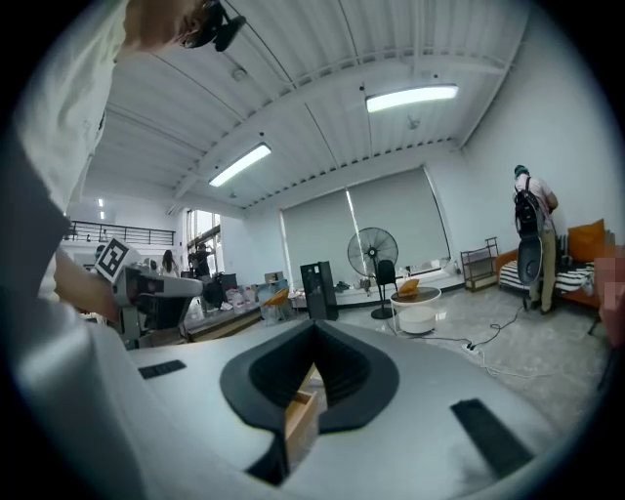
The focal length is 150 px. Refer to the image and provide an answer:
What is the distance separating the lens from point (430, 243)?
9.193ft

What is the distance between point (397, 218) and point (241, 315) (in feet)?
14.497

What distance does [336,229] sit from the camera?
144.08 inches

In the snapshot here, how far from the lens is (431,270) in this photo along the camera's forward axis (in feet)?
9.085

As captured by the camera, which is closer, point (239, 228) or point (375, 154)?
point (375, 154)

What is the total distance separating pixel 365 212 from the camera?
133.99 inches

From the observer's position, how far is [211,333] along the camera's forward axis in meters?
2.373

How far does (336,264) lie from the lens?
360.3 cm

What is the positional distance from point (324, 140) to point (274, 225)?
8.782 feet

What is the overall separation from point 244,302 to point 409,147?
5.887 meters

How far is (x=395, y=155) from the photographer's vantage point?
2906mm

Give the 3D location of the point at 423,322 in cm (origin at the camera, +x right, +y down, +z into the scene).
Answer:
(130.3, 83.2, 129.8)

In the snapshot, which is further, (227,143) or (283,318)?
(283,318)

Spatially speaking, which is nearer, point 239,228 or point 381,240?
point 381,240

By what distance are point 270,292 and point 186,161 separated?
10.703 feet

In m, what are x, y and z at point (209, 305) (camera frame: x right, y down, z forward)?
(-2.854, 1.657, 3.701)

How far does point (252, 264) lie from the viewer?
467.0 cm
